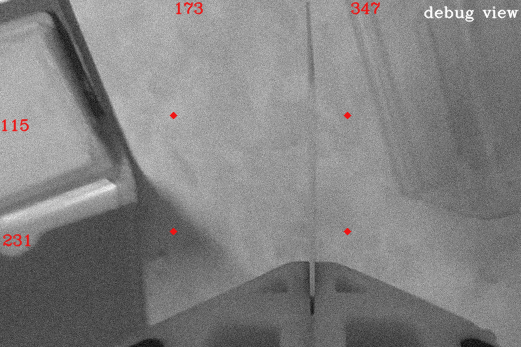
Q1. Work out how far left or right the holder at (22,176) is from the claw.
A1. left by 11.9cm

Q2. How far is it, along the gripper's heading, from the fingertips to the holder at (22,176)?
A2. approx. 9.4cm

